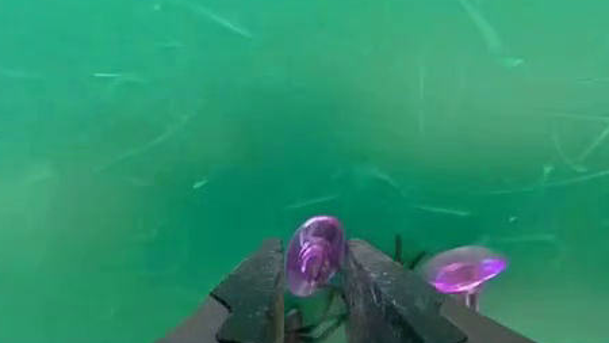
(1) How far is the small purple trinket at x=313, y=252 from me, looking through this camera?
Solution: 4.9 in.
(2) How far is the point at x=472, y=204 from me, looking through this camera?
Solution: 4.9 in.
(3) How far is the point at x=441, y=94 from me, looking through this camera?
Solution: 4.8 in.
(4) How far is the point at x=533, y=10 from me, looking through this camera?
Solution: 4.7 in.
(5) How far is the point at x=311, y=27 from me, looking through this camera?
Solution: 4.7 in.
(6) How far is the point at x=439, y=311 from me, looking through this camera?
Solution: 2.7 in.
